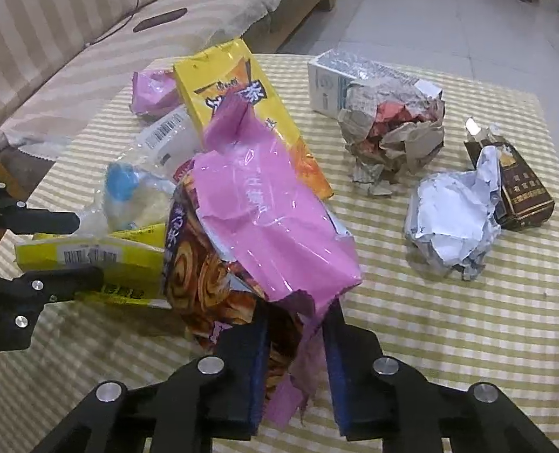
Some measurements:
1. How far is pixel column 293, row 352 from me, looking through this camera?
11.6cm
2. How far is pixel column 279, row 263 from me, looking through this camera?
10.5cm
3. How far is pixel column 135, row 164 from me, looking through this camera?
24.3cm
